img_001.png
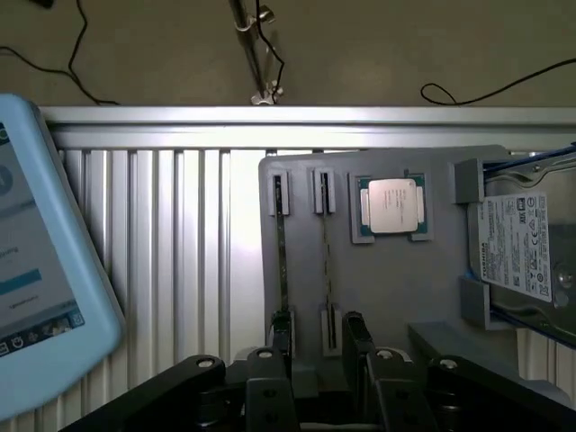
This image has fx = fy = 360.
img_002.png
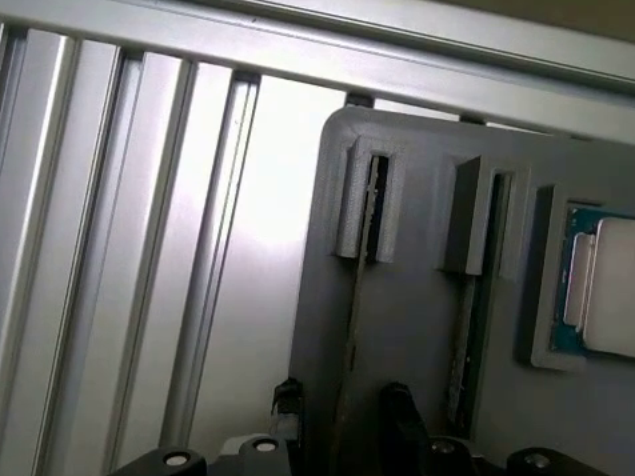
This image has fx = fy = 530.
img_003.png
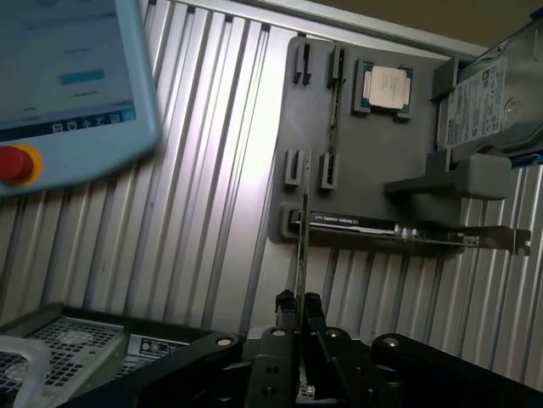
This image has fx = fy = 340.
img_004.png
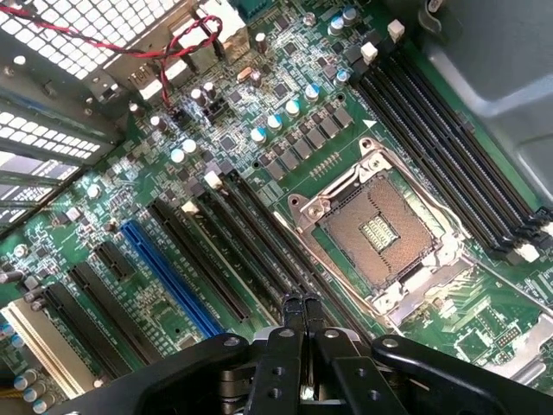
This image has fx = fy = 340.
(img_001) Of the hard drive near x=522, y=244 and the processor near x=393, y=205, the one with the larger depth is the processor.
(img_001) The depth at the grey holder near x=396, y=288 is 287 mm.
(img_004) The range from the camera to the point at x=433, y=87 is 204 mm.
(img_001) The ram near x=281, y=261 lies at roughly 288 mm from the camera.
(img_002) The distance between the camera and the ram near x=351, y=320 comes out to 167 mm.
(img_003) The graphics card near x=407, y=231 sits 280 mm from the camera.
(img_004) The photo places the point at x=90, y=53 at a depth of 160 mm.
